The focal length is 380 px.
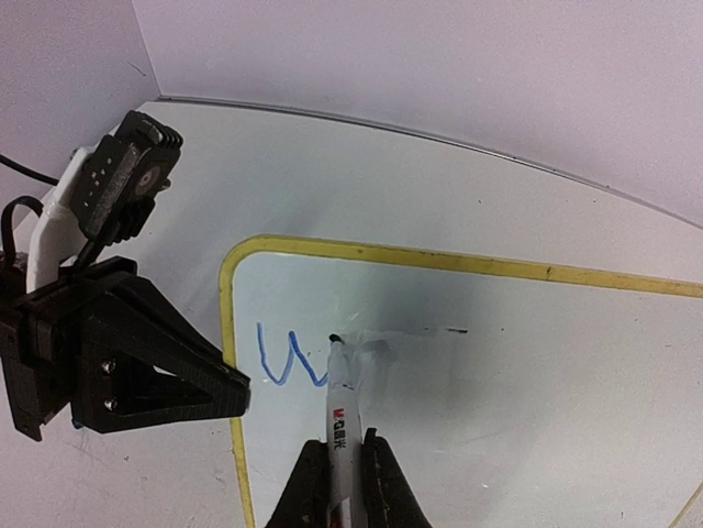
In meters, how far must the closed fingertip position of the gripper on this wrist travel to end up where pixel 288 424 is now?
0.076

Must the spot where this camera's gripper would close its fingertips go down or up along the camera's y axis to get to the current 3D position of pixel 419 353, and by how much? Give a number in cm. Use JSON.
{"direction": "up", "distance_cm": 1.8}

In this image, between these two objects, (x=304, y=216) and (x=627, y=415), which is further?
(x=304, y=216)

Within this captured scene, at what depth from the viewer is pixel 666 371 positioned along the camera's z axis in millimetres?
126

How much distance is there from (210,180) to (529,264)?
0.443m

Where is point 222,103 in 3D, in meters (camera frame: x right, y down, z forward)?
(-0.230, -0.311, 0.656)

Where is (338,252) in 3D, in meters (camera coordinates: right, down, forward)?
(-0.001, -0.005, 0.135)

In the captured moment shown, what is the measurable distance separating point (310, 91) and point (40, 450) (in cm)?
61.9

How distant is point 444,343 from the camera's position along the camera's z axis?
138 millimetres

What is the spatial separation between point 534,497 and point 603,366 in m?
0.083

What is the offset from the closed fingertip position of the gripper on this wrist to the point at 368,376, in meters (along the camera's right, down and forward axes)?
(0.008, -0.007, 0.053)

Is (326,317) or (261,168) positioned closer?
(326,317)

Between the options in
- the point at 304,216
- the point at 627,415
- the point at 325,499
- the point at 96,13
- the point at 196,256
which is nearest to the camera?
the point at 325,499

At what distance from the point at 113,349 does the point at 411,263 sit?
0.127 metres

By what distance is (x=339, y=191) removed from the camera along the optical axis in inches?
17.56

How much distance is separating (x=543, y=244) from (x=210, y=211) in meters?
0.390

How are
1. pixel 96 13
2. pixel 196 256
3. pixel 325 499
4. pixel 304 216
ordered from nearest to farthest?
1. pixel 325 499
2. pixel 196 256
3. pixel 304 216
4. pixel 96 13

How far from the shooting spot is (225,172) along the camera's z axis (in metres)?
0.484

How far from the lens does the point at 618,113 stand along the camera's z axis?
1.253ft

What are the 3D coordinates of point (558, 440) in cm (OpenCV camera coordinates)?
(10.0, 8.0, 14.4)

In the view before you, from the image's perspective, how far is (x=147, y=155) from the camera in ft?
0.417

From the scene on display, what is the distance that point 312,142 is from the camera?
0.514 m

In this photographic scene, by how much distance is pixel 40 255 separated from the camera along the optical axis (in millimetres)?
126

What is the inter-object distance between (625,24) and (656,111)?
0.126 m

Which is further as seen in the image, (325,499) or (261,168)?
(261,168)

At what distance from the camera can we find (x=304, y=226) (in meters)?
0.416

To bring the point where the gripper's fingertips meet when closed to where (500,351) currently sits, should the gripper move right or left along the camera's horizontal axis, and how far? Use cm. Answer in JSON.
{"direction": "right", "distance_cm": 5.9}
